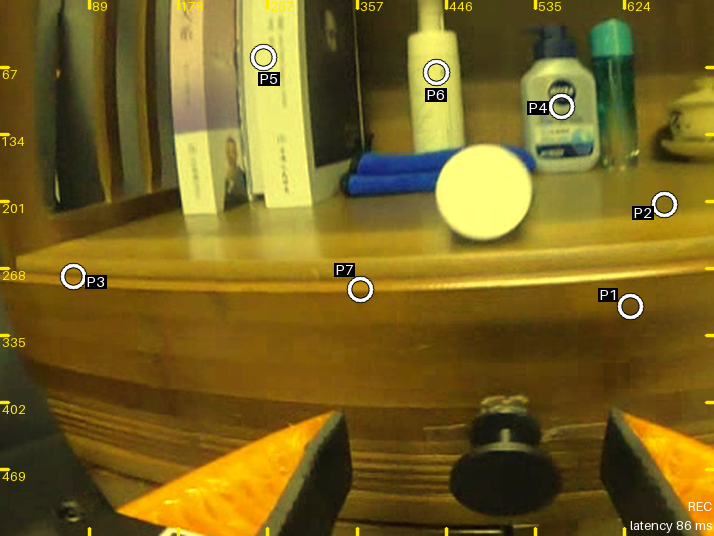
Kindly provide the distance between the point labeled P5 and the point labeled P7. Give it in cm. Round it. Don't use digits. twenty-three centimetres
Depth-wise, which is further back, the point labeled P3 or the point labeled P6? the point labeled P6
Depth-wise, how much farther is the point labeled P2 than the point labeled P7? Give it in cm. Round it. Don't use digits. four centimetres
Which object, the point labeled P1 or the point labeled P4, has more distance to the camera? the point labeled P4
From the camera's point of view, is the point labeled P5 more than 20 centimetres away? yes
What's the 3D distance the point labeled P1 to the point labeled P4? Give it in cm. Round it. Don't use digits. twenty-seven centimetres
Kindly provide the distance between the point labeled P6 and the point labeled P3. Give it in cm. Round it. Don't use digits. thirty-two centimetres
